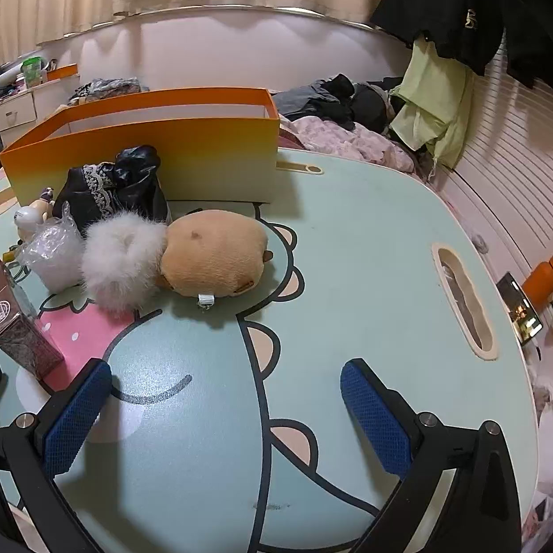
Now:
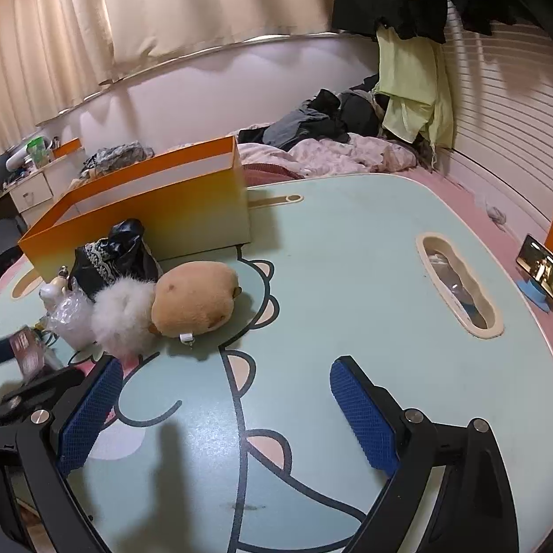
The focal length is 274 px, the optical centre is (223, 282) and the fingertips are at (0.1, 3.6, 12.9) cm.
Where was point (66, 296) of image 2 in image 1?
[50, 225]
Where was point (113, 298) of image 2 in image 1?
[112, 235]
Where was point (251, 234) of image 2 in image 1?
[273, 194]
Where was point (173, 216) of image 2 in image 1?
[193, 154]
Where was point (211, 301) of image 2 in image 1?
[243, 261]
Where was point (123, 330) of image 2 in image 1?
[124, 278]
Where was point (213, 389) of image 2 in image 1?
[231, 365]
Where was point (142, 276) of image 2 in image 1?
[150, 215]
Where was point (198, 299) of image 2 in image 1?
[229, 256]
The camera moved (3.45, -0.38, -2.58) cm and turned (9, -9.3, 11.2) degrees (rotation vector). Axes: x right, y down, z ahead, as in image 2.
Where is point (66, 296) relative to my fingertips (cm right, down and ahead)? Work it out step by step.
Match in image 1: (50, 225)
Lens distortion: significant, but it mostly cancels in the depth
With the camera's turn undone = (50, 225) rotated by (-9, 9.3, -11.2) degrees = (105, 299)
Disparity in x = 105 − 66 = 39 px
Pixels from centre = 105 − 223 = -118 px
Depth = (focal length × move right − pixels from centre × move ahead) ÷ disparity = (274 × 3.45 − (-118) × (-2.58)) ÷ 39 = (945.3 − 304.44) ÷ 39 = 640.86 ÷ 39 = 16.4 cm
Right of the camera ≈ -10.7 cm
Down from the camera ≈ 1.0 cm
From the fingertips = (right, down, depth) − fingertips = (-10.7, 1.0, 16.4) − (0.1, 3.6, 12.9) = (-10.8, -2.6, 3.5) cm
Between the fingers? no
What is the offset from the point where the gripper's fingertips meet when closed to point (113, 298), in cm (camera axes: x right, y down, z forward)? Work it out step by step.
Match in image 1: (112, 235)
Lens distortion: small
With the camera's turn undone = (112, 235) rotated by (-9, 9.3, -11.2) degrees = (159, 296)
Disparity in x = 159 − 113 = 46 px
Pixels from centre = 159 − 223 = -64 px
Depth = (focal length × move right − pixels from centre × move ahead) ÷ disparity = (274 × 3.45 − (-64) × (-2.58)) ÷ 46 = (945.3 − 165.12) ÷ 46 = 780.18 ÷ 46 = 17.0 cm
Right of the camera ≈ -7.3 cm
Down from the camera ≈ 1.0 cm
From the fingertips = (right, down, depth) − fingertips = (-7.3, 1.0, 17.0) − (0.1, 3.6, 12.9) = (-7.4, -2.6, 4.1) cm
Between the fingers? no
